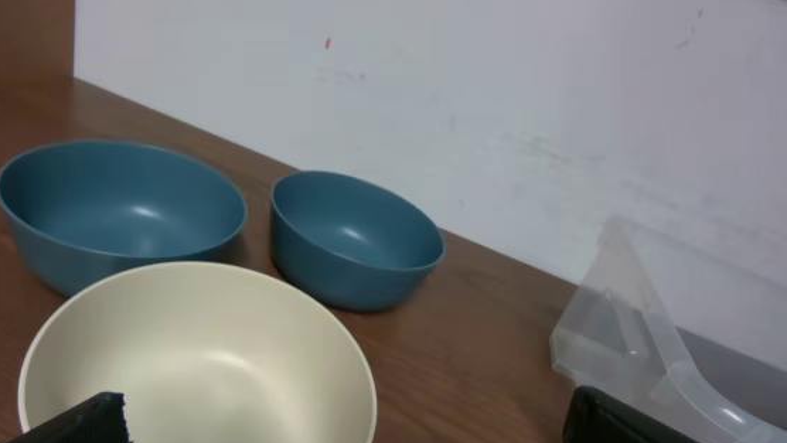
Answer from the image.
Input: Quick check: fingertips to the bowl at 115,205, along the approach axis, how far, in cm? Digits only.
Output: 30.6
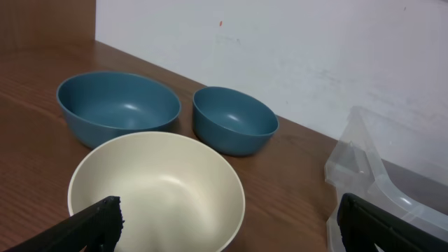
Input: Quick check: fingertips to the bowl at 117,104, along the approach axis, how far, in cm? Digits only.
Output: 31.5
